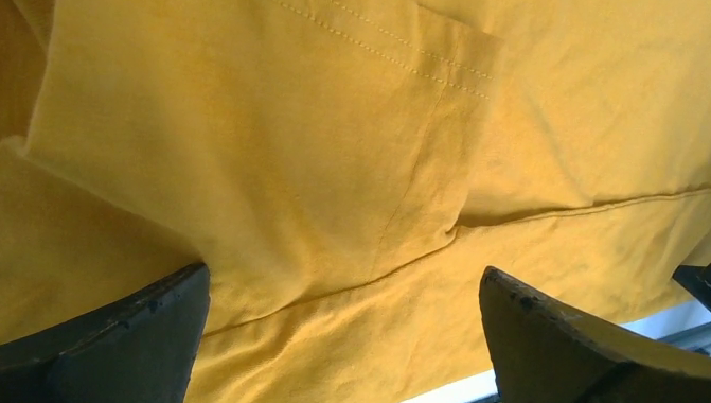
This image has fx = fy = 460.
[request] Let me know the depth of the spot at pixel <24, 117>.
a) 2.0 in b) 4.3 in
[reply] b
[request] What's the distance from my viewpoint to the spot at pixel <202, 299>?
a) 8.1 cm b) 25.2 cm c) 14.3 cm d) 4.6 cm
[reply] c
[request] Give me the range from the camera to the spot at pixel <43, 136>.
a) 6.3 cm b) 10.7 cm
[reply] b
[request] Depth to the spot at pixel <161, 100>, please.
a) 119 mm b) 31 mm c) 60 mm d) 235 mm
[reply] a
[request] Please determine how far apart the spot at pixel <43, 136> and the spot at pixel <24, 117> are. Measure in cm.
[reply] 0.9 cm
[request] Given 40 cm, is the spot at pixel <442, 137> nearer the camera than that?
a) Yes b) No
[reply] a
